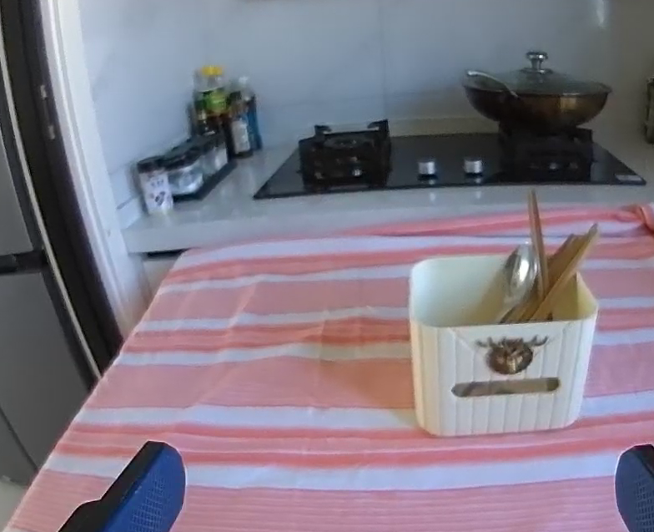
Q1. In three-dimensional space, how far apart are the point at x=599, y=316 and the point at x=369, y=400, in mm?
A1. 312 mm

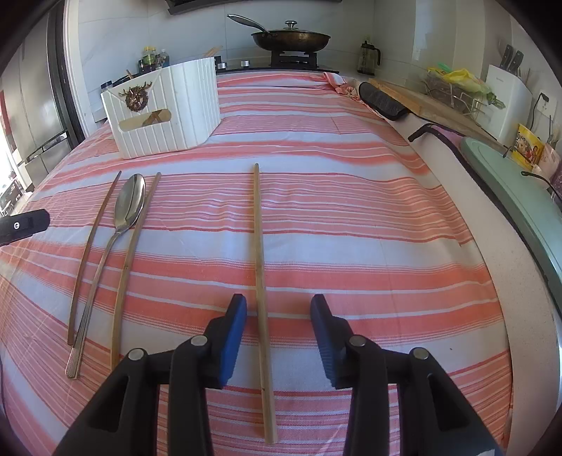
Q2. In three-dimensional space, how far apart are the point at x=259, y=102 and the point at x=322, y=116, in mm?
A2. 157 mm

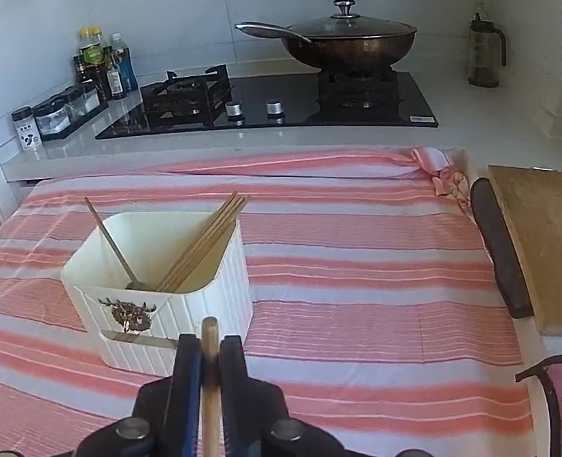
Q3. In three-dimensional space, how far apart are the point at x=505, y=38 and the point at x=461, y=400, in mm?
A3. 936 mm

